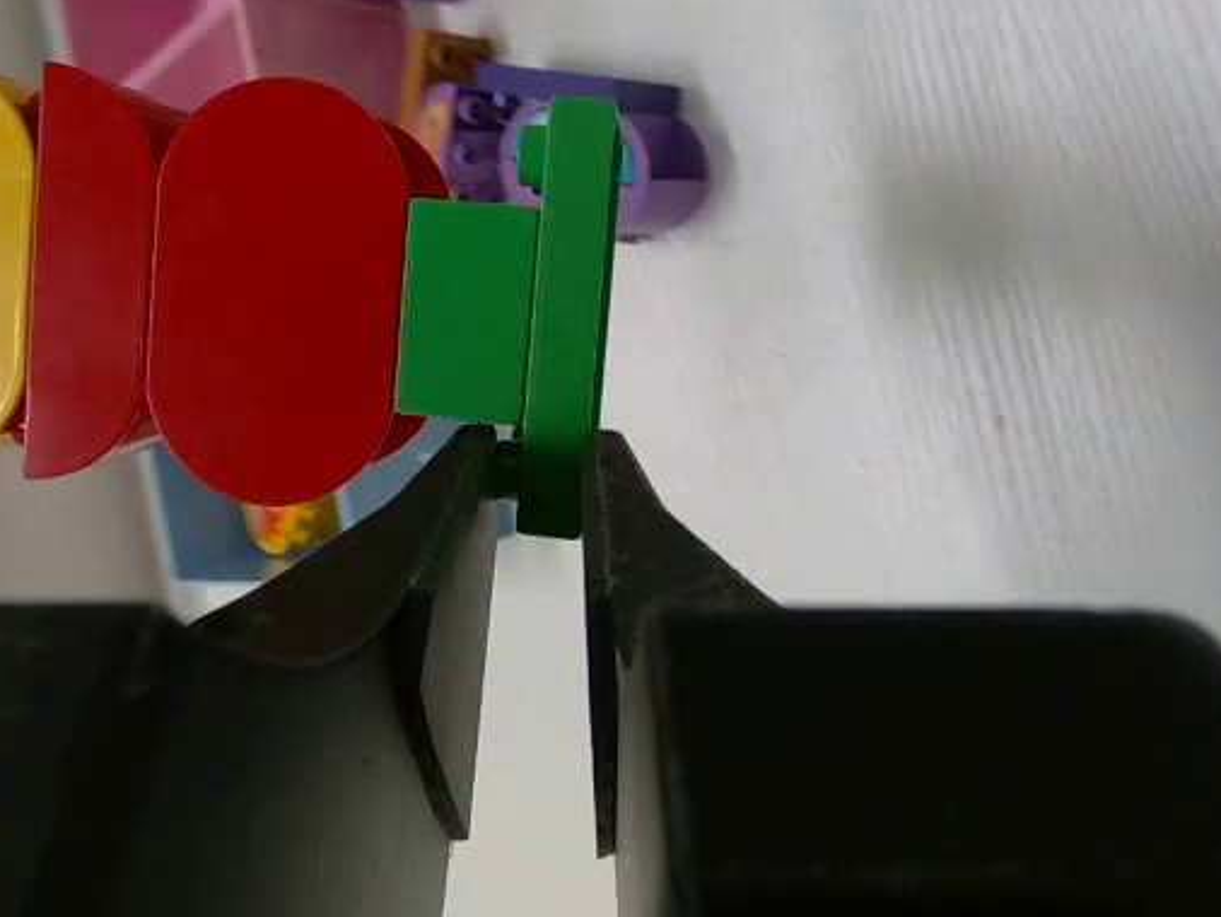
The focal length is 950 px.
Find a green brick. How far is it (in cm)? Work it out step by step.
Location: (466, 252)
Edges: (458, 418), (475, 204)
Apparent size = √((475 - 458)² + (418 - 204)²) = 215 px
True size ≈ 3.1 cm
Depth = focal length × true size / apparent size = 950 × 3.1 / 215 = 13.7 cm
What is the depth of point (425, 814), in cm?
8.4
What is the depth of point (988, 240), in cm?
24.7
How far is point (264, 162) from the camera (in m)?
0.139
